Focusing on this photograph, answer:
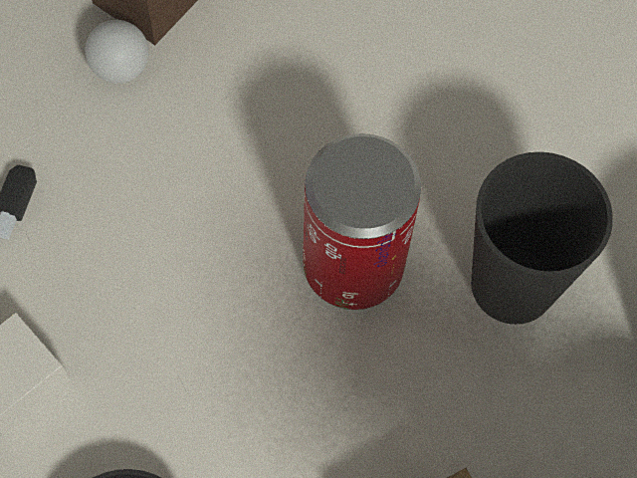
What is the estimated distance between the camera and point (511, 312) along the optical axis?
78.9 cm

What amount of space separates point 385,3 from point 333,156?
227 millimetres

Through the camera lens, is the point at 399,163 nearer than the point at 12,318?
Yes

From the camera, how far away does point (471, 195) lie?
85.1cm

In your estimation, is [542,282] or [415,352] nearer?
[542,282]

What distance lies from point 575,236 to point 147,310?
273mm

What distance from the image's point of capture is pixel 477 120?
874 millimetres

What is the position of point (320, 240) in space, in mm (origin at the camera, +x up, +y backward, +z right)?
(-1, -735, 1)

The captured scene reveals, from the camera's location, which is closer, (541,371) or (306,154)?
(541,371)

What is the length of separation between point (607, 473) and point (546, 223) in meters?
0.16

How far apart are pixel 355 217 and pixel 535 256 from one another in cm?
17.3

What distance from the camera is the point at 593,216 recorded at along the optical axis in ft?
2.44

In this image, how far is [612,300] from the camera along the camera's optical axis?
0.82 m

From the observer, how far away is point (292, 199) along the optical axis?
0.85 meters

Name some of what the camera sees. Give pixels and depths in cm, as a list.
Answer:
- ball [116, 51]: 84.4 cm
- cup [535, 233]: 81.0 cm

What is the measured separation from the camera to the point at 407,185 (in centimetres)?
71.7

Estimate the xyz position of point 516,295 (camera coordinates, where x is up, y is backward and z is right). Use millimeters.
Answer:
(-33, -753, 117)

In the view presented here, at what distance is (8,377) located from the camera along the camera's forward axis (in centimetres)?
76.1
